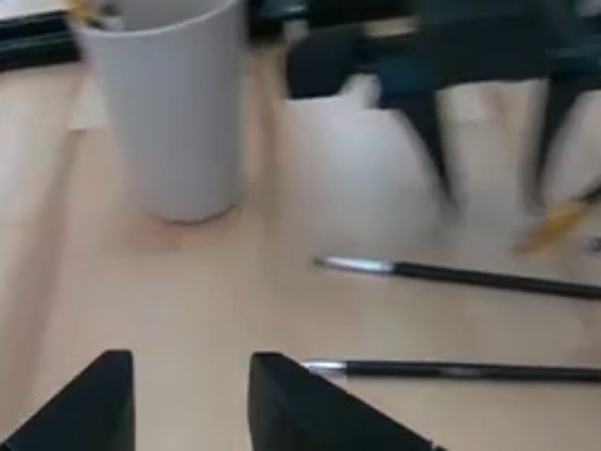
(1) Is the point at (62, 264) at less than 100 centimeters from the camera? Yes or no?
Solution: yes
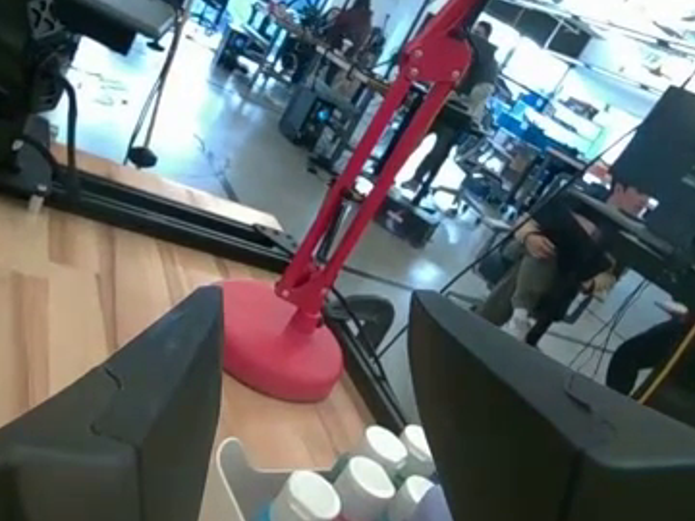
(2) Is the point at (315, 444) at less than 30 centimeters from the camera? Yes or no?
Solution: no
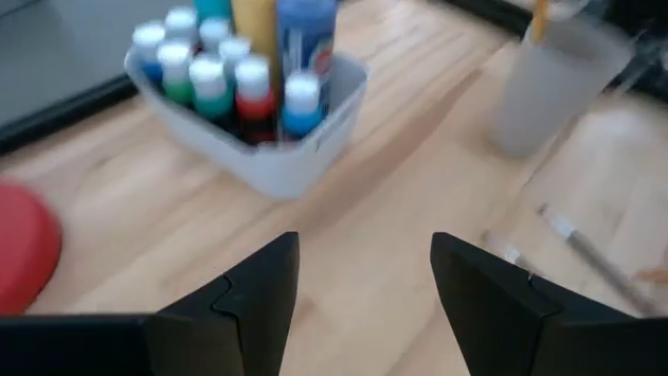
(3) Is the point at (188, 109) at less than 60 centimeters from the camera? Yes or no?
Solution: yes
